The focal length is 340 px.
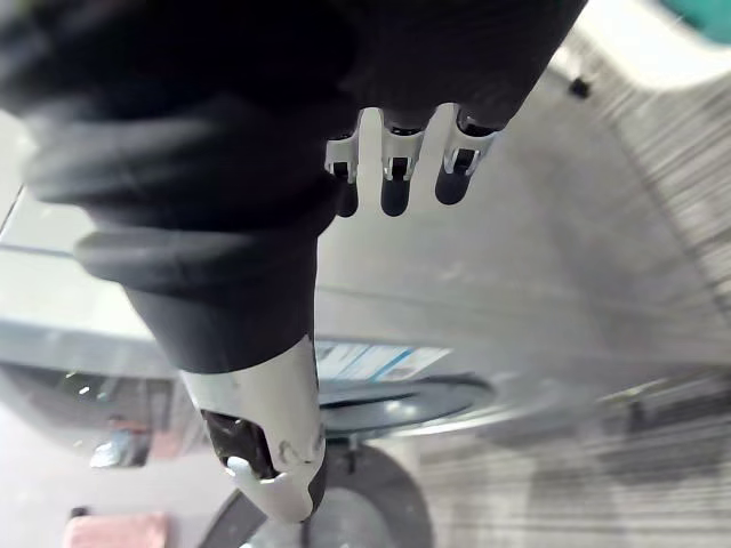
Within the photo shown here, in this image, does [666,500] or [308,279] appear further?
[666,500]

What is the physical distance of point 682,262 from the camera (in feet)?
1.603

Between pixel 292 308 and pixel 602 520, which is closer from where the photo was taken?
pixel 292 308

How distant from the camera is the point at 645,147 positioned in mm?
557

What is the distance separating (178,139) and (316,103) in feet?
0.062

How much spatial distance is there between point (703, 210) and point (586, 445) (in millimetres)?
404

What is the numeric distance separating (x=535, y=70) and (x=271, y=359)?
82mm

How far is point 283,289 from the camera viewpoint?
59 millimetres

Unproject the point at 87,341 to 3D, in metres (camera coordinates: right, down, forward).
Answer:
(-0.162, 0.034, 0.207)

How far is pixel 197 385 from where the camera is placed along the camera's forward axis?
0.201 ft

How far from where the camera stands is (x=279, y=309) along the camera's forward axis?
0.060m

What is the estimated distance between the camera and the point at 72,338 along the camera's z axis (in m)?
0.205

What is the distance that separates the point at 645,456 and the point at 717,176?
0.415 metres

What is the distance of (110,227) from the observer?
0.165ft

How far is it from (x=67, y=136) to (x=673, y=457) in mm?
701

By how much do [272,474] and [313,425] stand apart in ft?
0.044

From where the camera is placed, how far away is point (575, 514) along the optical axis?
0.581m

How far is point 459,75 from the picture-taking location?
2.59 inches

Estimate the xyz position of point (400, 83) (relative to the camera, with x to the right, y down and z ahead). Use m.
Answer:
(0.008, -0.037, 0.063)

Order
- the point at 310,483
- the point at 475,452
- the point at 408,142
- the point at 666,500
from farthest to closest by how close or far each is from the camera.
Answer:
the point at 475,452, the point at 666,500, the point at 408,142, the point at 310,483

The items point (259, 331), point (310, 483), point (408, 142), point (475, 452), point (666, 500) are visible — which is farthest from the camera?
point (475, 452)

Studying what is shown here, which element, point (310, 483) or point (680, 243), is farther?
point (680, 243)

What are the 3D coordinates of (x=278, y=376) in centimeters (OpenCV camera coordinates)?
(-1.5, 1.7, 6.5)
